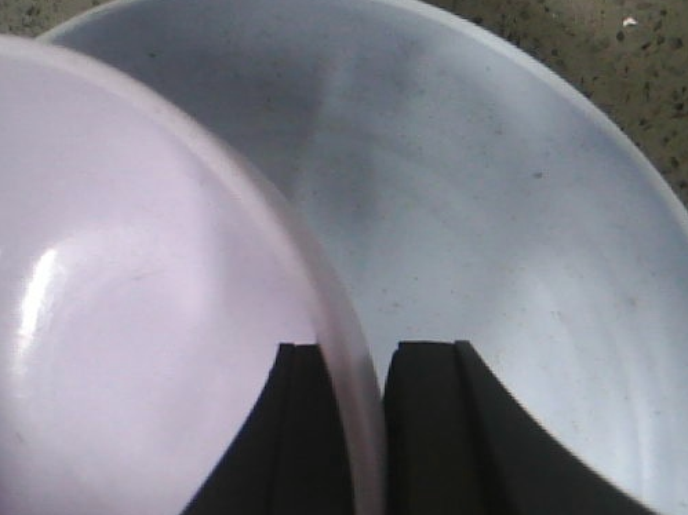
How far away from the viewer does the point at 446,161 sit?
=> 6.5 in
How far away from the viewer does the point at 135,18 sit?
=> 6.7 in
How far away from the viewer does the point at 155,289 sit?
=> 6.6 in
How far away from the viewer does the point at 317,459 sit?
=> 3.5 in
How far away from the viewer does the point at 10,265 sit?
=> 6.8 in
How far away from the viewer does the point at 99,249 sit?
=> 6.6 in
